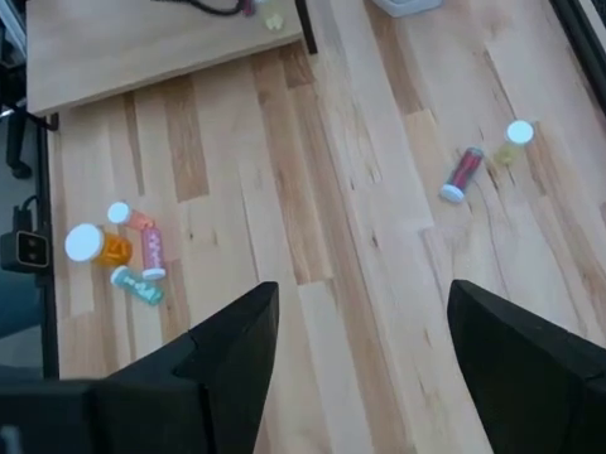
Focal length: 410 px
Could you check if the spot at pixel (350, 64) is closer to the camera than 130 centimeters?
yes

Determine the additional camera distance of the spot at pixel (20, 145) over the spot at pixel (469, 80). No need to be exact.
113 centimeters

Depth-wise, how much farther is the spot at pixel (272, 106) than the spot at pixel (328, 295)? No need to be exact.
8 centimeters

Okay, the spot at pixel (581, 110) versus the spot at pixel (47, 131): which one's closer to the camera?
the spot at pixel (581, 110)

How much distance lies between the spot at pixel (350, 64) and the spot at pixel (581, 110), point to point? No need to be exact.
29 centimeters

